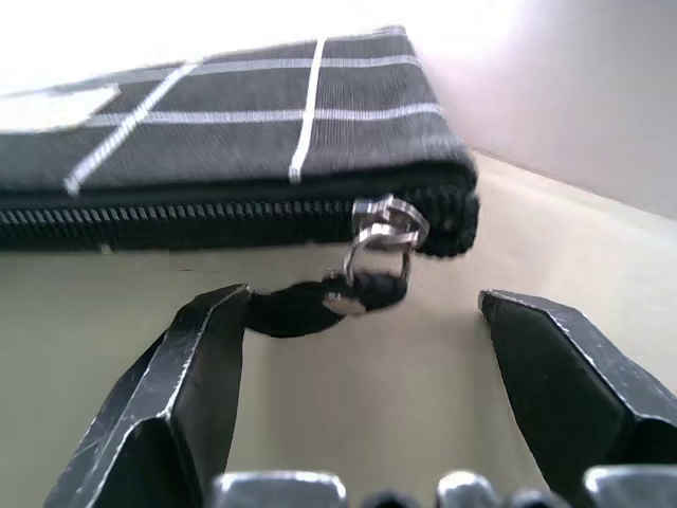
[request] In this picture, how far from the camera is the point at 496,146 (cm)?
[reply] 13.4
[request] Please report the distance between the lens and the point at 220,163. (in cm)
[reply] 8.5
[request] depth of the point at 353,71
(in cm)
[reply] 12.6
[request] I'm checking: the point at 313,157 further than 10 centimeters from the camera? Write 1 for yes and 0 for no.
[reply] 0
